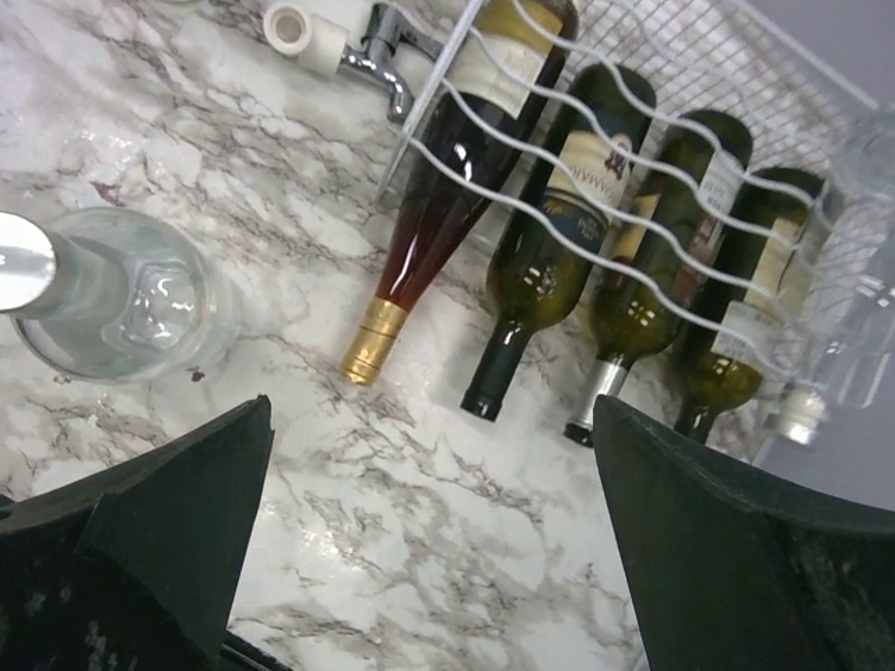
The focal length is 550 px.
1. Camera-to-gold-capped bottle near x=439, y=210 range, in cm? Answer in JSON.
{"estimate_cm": 39.6}
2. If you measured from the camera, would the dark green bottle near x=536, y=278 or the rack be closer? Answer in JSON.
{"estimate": "dark green bottle"}
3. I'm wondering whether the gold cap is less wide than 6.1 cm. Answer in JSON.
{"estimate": true}
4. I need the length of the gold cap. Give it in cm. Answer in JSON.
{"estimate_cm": 6.1}
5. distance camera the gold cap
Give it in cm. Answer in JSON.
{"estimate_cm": 39.6}
